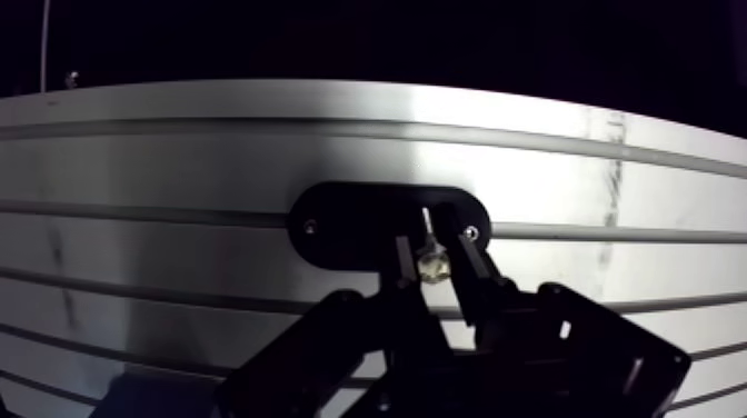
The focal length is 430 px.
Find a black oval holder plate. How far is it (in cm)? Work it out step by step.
Pixel: (348, 217)
Endpoints: (287, 226), (489, 226)
Size in the image = 489 - 287 = 202 px
Actual size: about 10.4 cm
Depth = focal length * actual size / size in the image = 430 * 10.4 / 202 = 22.1 cm
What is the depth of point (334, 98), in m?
0.21
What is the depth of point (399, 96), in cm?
20.9
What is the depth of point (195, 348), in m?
0.24
